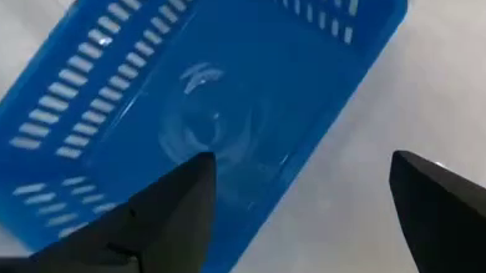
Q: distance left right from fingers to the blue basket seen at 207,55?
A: The lateral move that lines the hand up with the blue basket seen at 207,55 is 46 millimeters left.
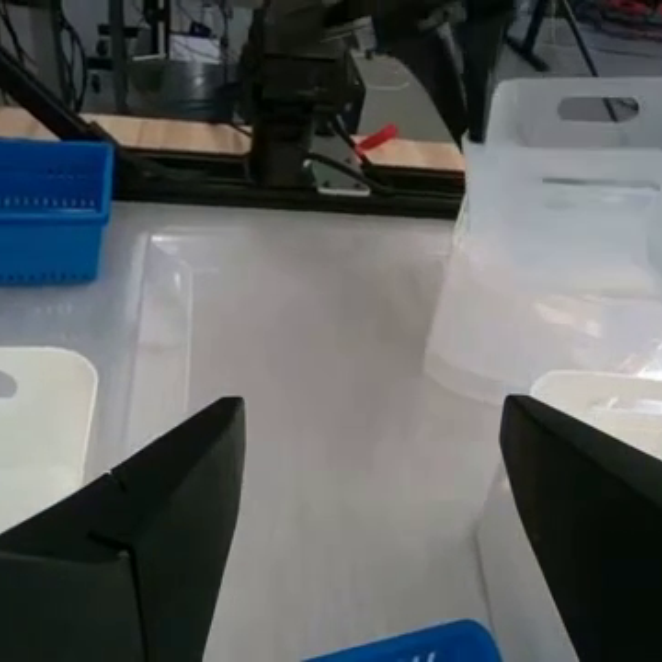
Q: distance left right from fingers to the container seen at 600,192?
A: The lateral move that lines the hand up with the container seen at 600,192 is 127 millimeters right.
